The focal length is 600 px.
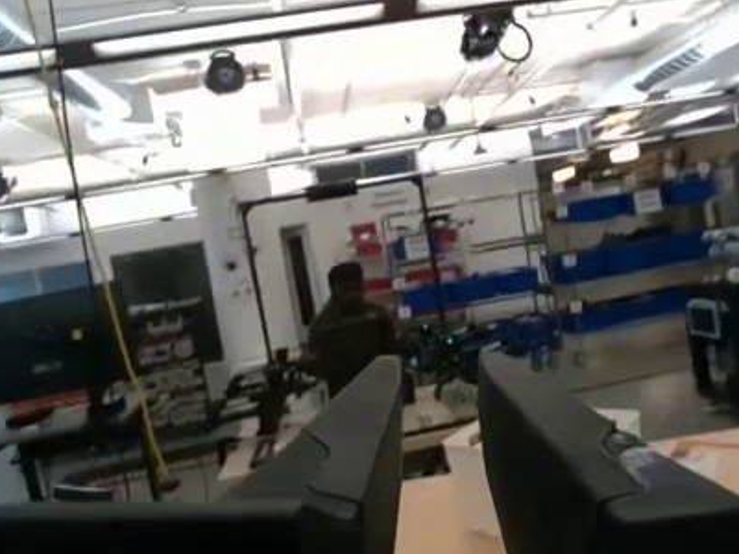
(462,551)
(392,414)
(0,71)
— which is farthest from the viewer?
(0,71)

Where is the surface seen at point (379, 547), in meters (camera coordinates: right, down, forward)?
(0.001, 0.030, 0.065)

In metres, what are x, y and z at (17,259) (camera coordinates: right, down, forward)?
(-2.730, -0.136, 4.724)

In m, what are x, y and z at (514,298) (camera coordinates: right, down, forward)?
(1.235, 0.181, 5.035)

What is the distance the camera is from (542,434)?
0.075m

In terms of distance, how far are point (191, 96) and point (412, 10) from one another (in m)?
2.721

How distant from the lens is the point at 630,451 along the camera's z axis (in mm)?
67

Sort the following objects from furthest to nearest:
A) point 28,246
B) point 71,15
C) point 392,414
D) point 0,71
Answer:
1. point 28,246
2. point 71,15
3. point 0,71
4. point 392,414

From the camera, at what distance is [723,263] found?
136.76 inches

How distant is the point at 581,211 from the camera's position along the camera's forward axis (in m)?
5.127

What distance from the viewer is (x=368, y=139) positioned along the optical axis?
16.958 feet

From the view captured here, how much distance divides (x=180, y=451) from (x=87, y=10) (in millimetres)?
2429

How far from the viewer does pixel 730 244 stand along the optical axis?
342.7cm

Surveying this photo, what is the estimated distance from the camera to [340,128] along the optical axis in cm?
517.4

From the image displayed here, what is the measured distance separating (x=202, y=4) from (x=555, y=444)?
3930 millimetres

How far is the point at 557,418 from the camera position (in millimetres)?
77

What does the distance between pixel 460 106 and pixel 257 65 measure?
1820 mm

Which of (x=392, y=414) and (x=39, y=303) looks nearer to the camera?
(x=392, y=414)

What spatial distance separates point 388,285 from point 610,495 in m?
5.021

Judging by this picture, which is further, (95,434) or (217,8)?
(217,8)

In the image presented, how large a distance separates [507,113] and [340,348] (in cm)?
348.0

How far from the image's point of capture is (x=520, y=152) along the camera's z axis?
17.177 feet

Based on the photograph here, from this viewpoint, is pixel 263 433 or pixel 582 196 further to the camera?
pixel 582 196
